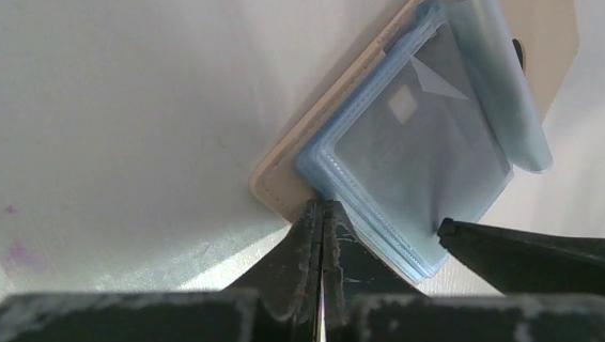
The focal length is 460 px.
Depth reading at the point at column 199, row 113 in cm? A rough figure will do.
12 centimetres.

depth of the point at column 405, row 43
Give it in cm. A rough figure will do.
14 centimetres.

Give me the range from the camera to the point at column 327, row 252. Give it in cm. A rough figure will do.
10 centimetres.

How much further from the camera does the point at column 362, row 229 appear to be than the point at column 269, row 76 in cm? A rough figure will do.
3 centimetres.

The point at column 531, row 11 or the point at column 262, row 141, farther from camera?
The point at column 531, row 11.

